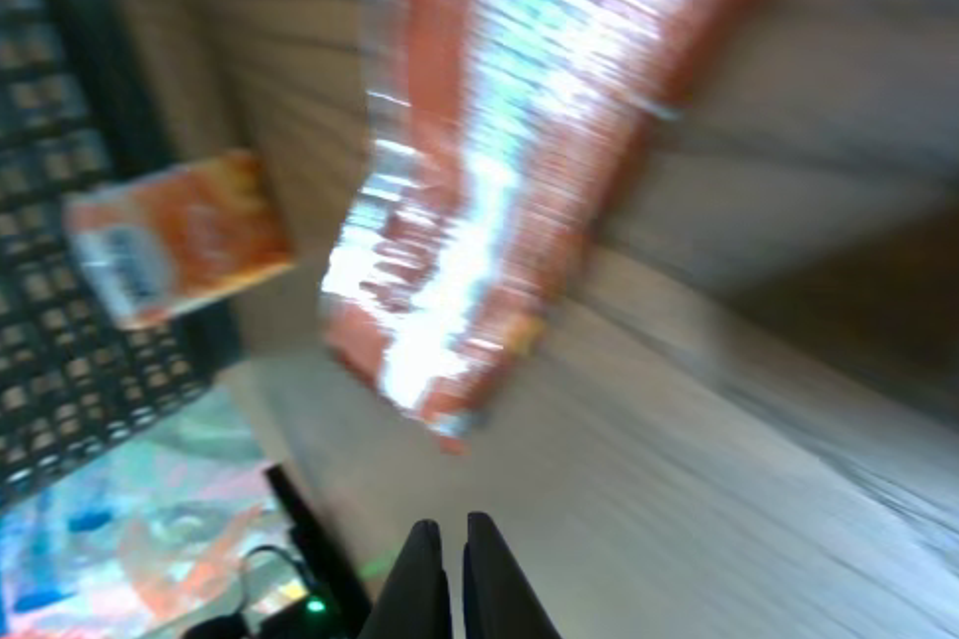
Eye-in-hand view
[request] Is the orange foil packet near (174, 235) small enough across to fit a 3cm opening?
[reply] Nope.
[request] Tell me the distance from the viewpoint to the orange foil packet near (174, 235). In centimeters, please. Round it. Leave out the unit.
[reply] 25
